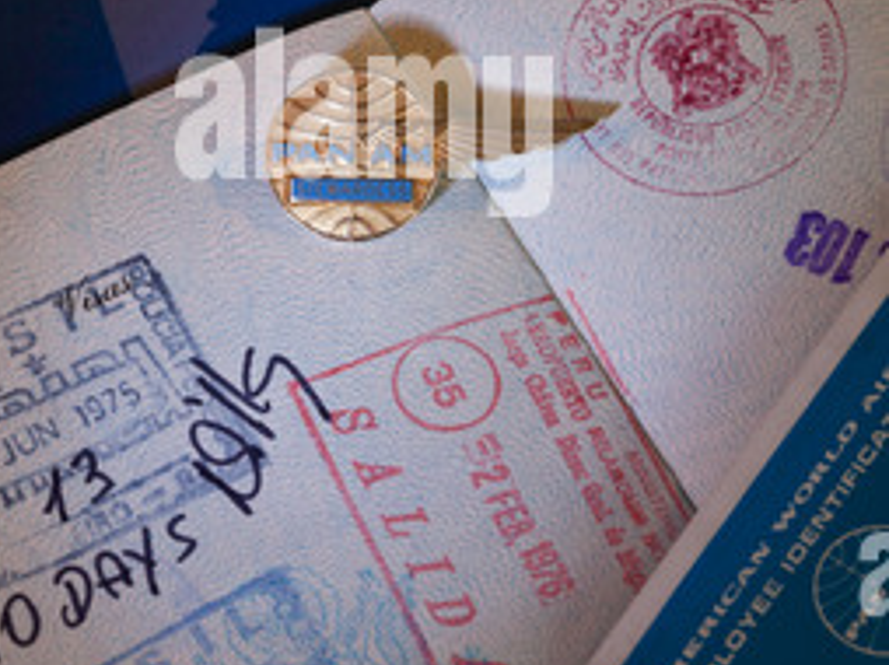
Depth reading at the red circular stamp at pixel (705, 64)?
30.6 centimetres
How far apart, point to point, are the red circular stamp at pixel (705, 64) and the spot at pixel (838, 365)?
4.9 centimetres
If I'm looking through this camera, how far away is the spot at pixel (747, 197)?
30.1 centimetres
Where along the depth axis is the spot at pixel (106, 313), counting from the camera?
29.8 centimetres
